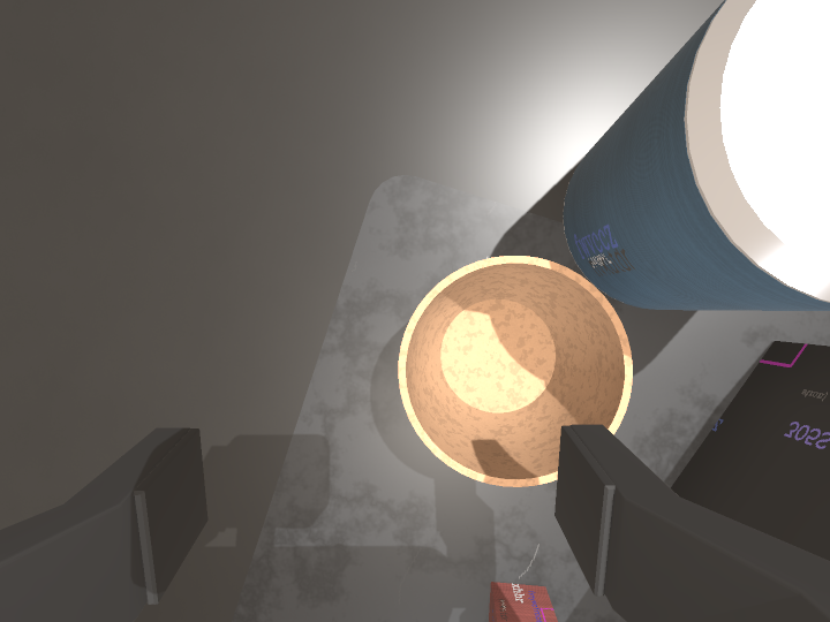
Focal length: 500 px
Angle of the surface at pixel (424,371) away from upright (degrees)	15
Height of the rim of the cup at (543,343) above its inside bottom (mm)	48
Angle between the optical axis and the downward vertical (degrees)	4
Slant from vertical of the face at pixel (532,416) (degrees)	20
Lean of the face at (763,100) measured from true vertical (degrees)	90
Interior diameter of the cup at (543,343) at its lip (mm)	65
